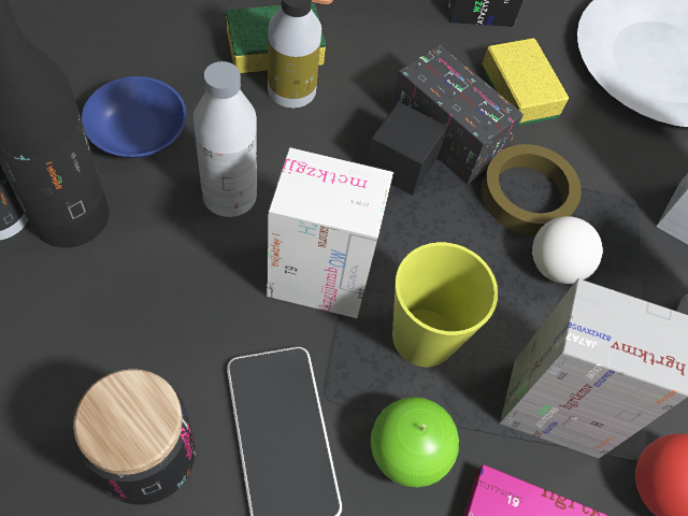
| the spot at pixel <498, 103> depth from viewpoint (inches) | 32 |
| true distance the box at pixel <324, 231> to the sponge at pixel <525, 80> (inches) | 15 |
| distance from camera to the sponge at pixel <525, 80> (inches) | 35 |
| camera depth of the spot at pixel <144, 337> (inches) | 28 |
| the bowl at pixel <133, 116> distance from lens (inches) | 33 |
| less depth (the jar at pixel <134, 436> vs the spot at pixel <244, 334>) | jar at pixel <134, 436> |
